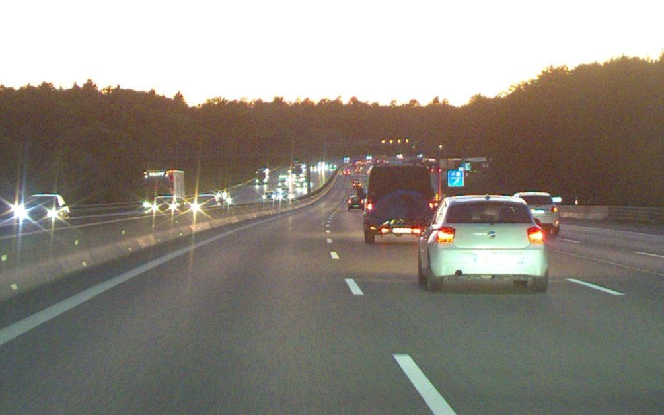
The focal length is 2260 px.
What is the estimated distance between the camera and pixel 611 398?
17076 millimetres

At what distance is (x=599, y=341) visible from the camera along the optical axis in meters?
23.3

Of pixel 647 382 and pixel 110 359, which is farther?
pixel 110 359

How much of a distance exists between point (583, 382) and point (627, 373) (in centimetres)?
88

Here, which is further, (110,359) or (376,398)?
(110,359)

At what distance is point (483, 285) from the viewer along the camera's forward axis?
32.1 m

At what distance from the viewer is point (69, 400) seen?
1649 centimetres

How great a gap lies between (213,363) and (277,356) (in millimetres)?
1177

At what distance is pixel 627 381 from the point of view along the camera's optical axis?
18473 mm

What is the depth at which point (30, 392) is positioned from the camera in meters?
17.1

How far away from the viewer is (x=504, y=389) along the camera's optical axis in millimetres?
17643

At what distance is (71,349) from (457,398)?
5.79 m

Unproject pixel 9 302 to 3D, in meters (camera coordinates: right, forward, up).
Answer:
(-4.11, 28.77, -1.21)

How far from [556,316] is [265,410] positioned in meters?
12.4

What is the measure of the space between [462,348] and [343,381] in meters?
3.96

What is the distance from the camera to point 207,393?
17221 mm

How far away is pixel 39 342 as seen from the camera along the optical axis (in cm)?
2261

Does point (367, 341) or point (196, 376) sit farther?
point (367, 341)

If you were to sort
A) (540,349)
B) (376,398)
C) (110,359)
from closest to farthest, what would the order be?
(376,398)
(110,359)
(540,349)

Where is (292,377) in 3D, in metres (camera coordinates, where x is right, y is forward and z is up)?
(-0.33, 18.84, -1.40)

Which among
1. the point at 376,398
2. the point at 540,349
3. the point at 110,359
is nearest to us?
the point at 376,398

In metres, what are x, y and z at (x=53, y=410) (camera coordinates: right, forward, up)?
(-1.95, 15.83, -1.41)

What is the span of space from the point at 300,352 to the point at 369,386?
12.3ft
